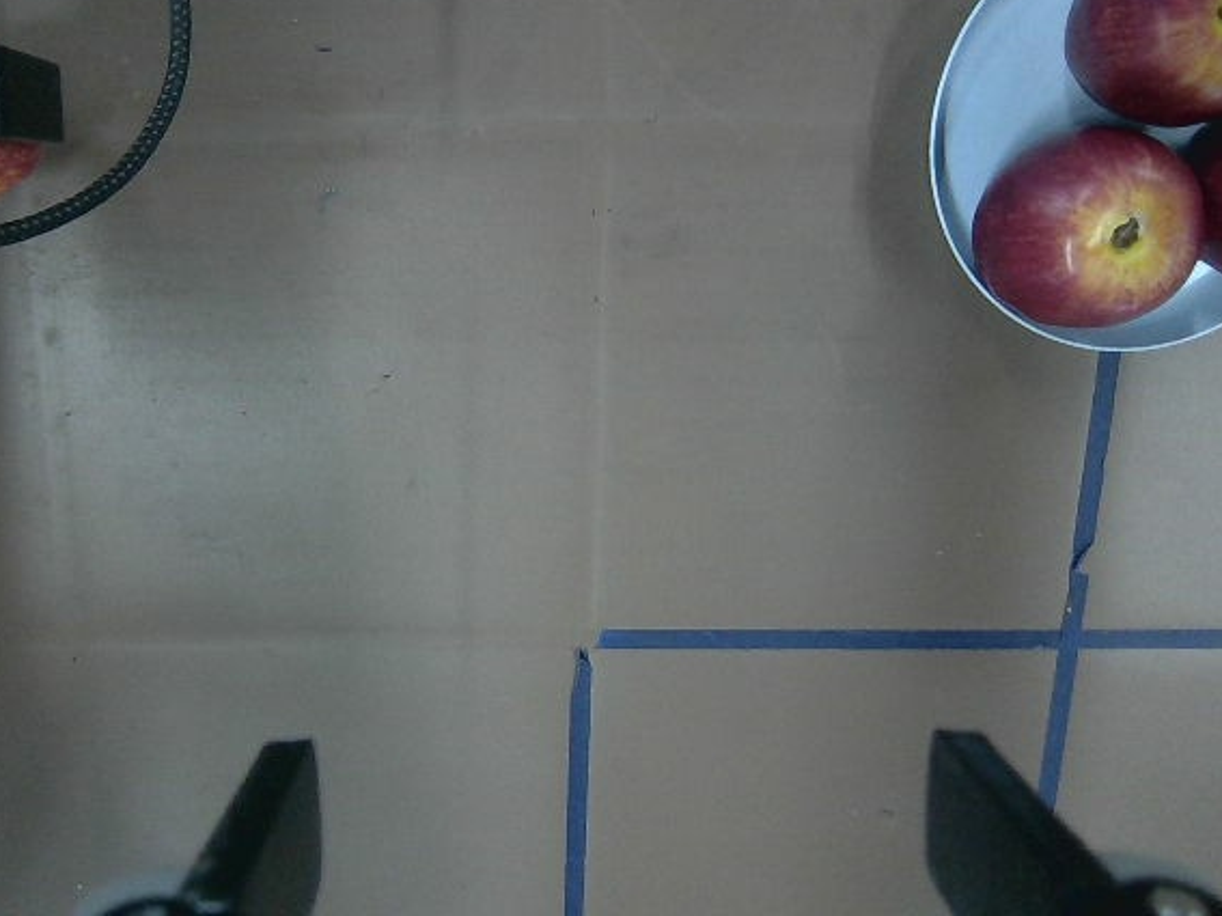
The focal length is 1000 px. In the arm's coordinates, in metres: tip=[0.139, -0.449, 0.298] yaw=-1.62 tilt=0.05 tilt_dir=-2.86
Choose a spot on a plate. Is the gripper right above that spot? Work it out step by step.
Plate: pixel (1009, 95)
Where the gripper would land: (562, 426)
Gap right in the image ≈ 0.193 m
Gap up in the image ≈ 0.140 m
Image right, in the arm's axes = (cos(yaw), sin(yaw)) = (cos(-1.62), sin(-1.62)) = (-0.049, -0.999)
Image up, in the arm's axes = (-sin(yaw), cos(yaw)) = (0.999, -0.049)
Move = gap right × image right + gap up × image up = 0.193 × (-0.049, -0.999) + 0.140 × (0.999, -0.049) = (0.130, -0.200) m
Target = tip + move = (0.139, -0.449) + (0.130, -0.200) = (0.269, -0.649) m
Distance to move = √(0.130² + (-0.200)²) = 0.239 m
Lined up (within 0.02 m)? 0.239 ≥ 0.02, so no
